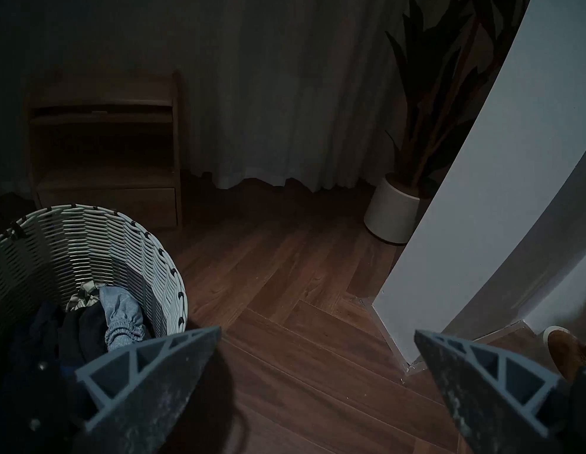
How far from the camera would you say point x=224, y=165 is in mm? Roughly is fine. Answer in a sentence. In this image, the depth of point x=224, y=165 is roughly 1118 millimetres.
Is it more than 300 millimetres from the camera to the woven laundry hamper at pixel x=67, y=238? Yes.
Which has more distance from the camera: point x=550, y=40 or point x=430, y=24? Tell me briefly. For point x=430, y=24 versus point x=550, y=40, the deeper object is point x=430, y=24.
